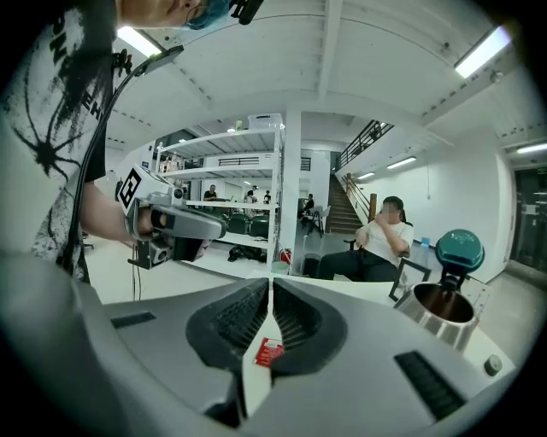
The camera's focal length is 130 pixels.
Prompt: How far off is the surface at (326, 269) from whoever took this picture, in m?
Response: 1.177 meters.

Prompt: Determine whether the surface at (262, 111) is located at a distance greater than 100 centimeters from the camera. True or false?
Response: True.

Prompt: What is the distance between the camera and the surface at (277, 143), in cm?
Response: It's 125.3 centimeters away.

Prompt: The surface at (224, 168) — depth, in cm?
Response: That's 140.8 centimeters.

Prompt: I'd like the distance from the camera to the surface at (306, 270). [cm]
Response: 177.4 centimeters, roughly.

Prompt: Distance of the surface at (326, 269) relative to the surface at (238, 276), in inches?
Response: Roughly 40.3 inches.

